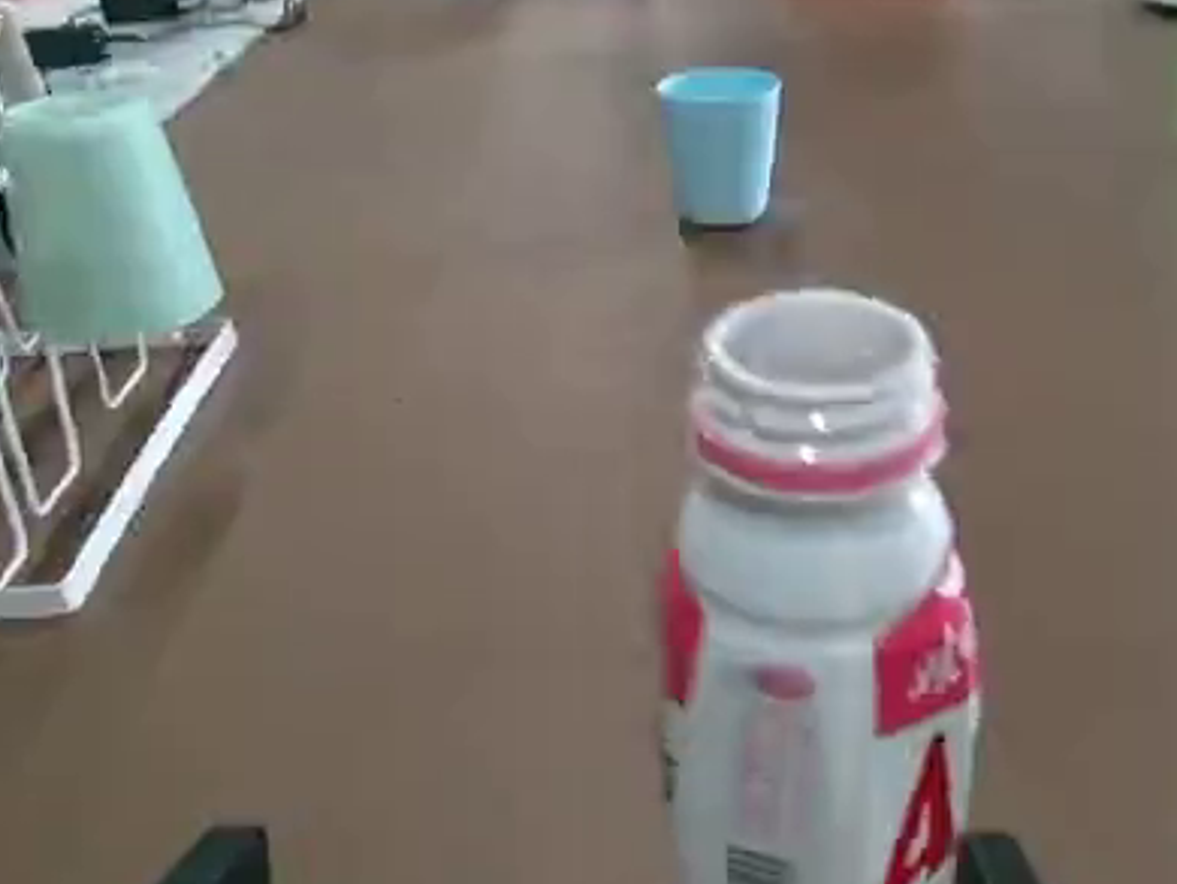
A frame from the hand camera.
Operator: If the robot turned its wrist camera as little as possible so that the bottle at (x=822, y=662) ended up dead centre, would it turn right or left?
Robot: right
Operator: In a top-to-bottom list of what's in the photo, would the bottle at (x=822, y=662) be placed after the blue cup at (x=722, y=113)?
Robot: yes
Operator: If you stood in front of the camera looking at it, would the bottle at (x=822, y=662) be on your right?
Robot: no
